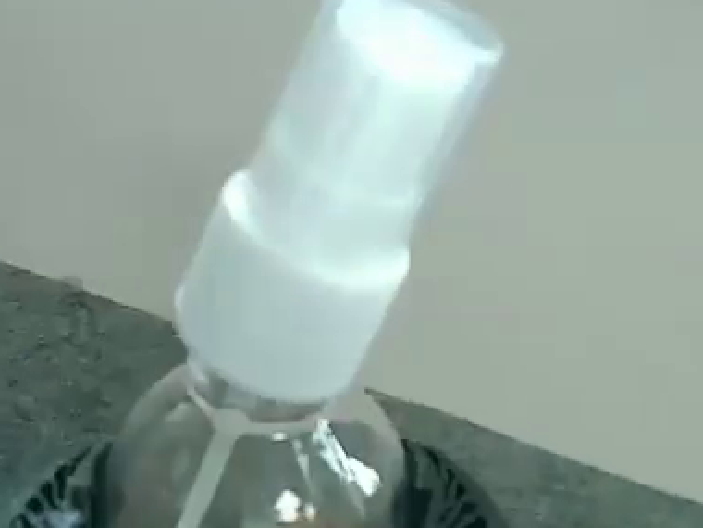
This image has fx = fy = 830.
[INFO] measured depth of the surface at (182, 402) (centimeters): 10.0
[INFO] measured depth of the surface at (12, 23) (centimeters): 32.1
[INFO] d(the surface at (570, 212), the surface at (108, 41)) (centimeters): 17.9
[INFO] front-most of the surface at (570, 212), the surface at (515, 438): surface at (570, 212)
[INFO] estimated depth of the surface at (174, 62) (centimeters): 30.9
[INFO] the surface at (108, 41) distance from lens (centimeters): 31.3
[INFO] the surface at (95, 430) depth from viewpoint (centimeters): 29.9
